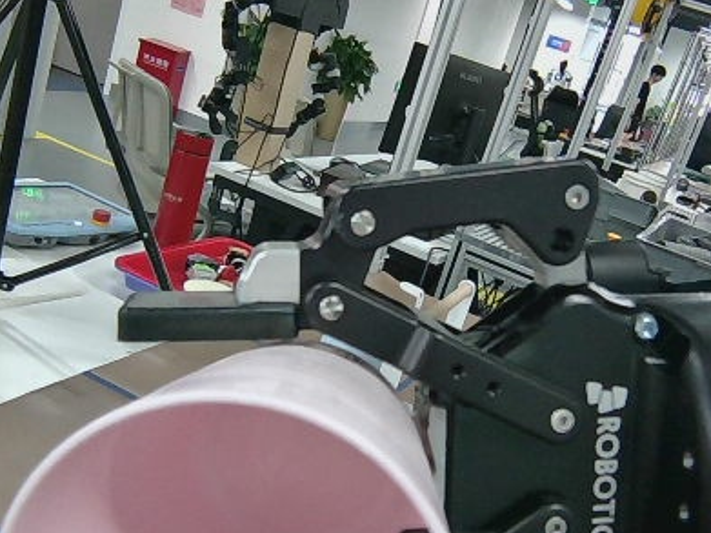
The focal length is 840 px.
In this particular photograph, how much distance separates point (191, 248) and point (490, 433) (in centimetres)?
128.9

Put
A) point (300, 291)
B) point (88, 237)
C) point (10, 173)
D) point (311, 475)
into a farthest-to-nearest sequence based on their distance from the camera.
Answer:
point (88, 237) > point (10, 173) > point (311, 475) > point (300, 291)

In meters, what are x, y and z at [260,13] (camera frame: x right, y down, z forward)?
(-0.242, -0.650, 2.196)

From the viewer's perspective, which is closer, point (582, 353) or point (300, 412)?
point (300, 412)

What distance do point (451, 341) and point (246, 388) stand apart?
0.055m

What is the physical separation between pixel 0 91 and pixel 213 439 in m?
1.041

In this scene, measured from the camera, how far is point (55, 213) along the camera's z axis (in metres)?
1.414

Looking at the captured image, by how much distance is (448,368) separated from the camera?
18.8 cm

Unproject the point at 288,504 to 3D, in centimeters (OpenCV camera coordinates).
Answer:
(-1.7, 5.9, 20.9)

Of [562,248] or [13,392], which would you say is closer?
[562,248]

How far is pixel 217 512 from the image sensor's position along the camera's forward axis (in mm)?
204

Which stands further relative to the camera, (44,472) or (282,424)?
(282,424)

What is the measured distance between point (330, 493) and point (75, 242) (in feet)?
4.121

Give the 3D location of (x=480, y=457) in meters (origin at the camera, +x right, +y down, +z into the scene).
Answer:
(0.029, 0.044, 0.192)

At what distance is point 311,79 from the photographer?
95.16 inches

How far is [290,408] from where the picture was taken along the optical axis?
144 millimetres

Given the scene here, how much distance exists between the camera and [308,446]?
0.687 feet

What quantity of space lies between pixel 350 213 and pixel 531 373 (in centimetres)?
5.6

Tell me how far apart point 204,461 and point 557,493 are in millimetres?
84

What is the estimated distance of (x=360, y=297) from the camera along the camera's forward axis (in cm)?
18.8

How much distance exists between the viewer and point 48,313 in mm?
1142

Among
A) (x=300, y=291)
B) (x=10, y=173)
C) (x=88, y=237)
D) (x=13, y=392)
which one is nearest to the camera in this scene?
(x=300, y=291)

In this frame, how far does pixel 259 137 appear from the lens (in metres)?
2.289
